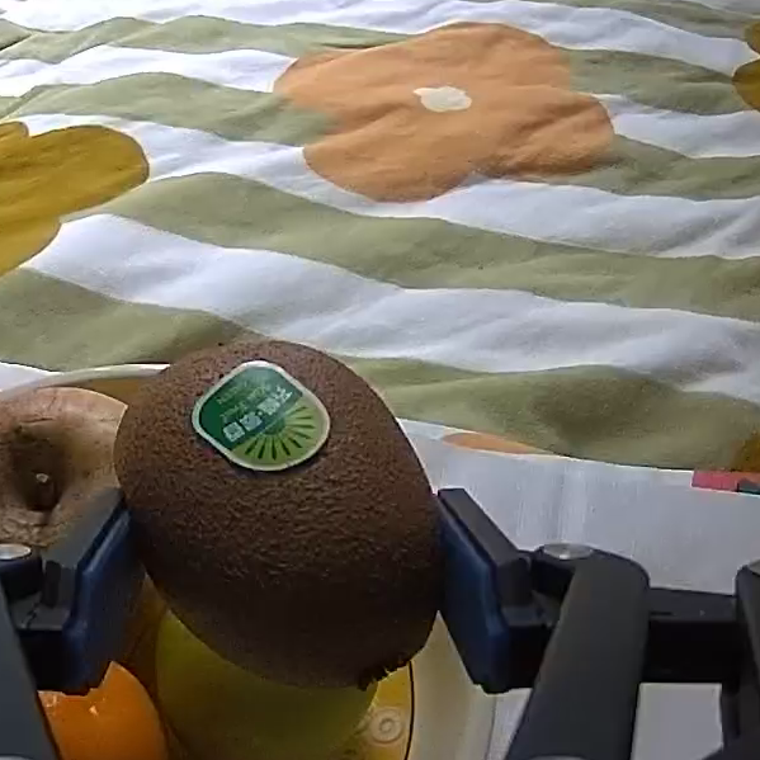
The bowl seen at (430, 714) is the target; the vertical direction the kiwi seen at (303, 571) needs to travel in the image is down.
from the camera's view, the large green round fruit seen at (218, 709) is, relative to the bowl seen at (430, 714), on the left.
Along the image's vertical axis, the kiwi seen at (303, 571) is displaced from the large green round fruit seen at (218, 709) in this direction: up.
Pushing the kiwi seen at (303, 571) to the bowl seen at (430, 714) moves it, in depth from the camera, farther
